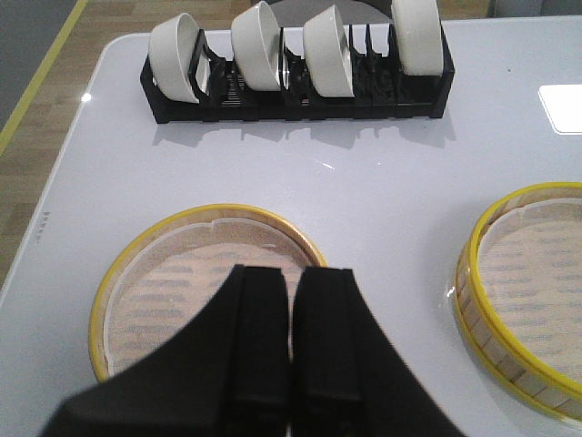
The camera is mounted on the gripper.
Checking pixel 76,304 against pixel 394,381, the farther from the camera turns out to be pixel 76,304.
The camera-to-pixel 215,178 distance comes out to 572 mm.
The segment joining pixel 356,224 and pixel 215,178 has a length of 190 mm.
